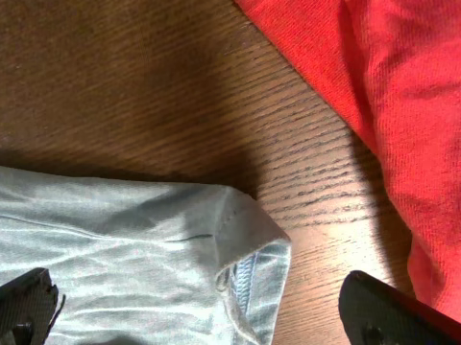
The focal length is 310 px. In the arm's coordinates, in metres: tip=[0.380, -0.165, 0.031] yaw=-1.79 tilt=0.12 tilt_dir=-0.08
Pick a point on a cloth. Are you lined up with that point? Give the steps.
Cloth: at (164, 254)
Spot straight below the gripper: (198, 225)
Gap right in the picture: about -0.015 m
Gap up in the picture: about -0.014 m
Picture right, in the arm's axes = (cos(yaw), sin(yaw)) = (cos(-1.79), sin(-1.79)) = (-0.217, -0.976)
Picture up, in the arm's axes = (-sin(yaw), cos(yaw)) = (0.976, -0.217)
Move = gap right * picture right + gap up * picture up = -0.015 * (-0.217, -0.976) + (-0.014) * (0.976, -0.217) = (-0.010, 0.018) m
New position = tip + move = (0.380, -0.165) + (-0.010, 0.018) = (0.370, -0.147) m
Distance to move = sqrt((-0.010)^2 + 0.018^2) = 0.021 m
Lined up (within 0.02 m)? 0.021 >= 0.02, so no
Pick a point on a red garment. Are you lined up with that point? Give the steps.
Red garment: at (401, 58)
Spot straight below the gripper: (198, 225)
Gap right in the picture: about 0.062 m
Gap up in the picture: about 0.066 m
Picture right, in the arm's axes = (cos(yaw), sin(yaw)) = (cos(-1.79), sin(-1.79)) = (-0.217, -0.976)
Picture up, in the arm's axes = (-sin(yaw), cos(yaw)) = (0.976, -0.217)
Move = gap right * picture right + gap up * picture up = 0.062 * (-0.217, -0.976) + 0.066 * (0.976, -0.217) = (0.051, -0.075) m
New position = tip + move = (0.380, -0.165) + (0.051, -0.075) = (0.431, -0.240) m
Distance to move = sqrt(0.051^2 + (-0.075)^2) = 0.091 m
Lined up (within 0.02 m)? 0.091 >= 0.02, so no
